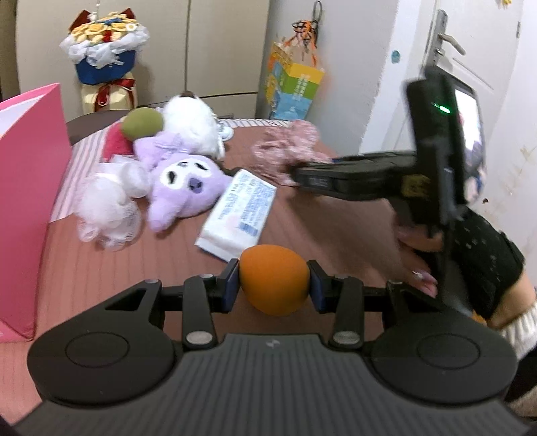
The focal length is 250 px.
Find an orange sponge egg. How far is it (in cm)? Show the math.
Position in the image: (275, 276)
Edges: (240, 280), (309, 280)
Apparent size = 309 − 240 = 69 px
True size ≈ 3.6 cm
Distance from the camera = focal length × true size ÷ apparent size = 250 × 3.6 ÷ 69 = 13.0 cm
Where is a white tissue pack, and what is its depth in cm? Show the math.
Position in the image: (234, 226)
Edges: (215, 205), (262, 230)
Apparent size = √((262 − 215)² + (230 − 205)²) = 53 px
True size ≈ 4.2 cm
Distance from the camera = focal length × true size ÷ apparent size = 250 × 4.2 ÷ 53 = 19.8 cm
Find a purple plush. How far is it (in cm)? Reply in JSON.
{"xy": [189, 183], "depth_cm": 21.2}
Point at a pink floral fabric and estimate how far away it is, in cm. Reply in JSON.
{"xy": [286, 147], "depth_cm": 26.8}
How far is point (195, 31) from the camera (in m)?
0.764
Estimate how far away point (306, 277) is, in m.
0.126
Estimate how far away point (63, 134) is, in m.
0.238
